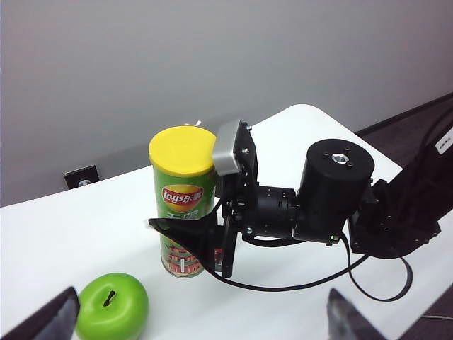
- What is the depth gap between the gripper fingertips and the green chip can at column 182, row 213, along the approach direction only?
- 201 millimetres
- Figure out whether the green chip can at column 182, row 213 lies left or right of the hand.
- left
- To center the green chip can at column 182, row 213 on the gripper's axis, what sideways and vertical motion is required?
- left: 43 millimetres, then down: 118 millimetres
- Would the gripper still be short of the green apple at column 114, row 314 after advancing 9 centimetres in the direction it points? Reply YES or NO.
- YES
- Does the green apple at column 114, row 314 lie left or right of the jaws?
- left
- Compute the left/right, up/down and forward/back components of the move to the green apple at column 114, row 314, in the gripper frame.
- left: 115 millimetres, then down: 213 millimetres, then forward: 155 millimetres
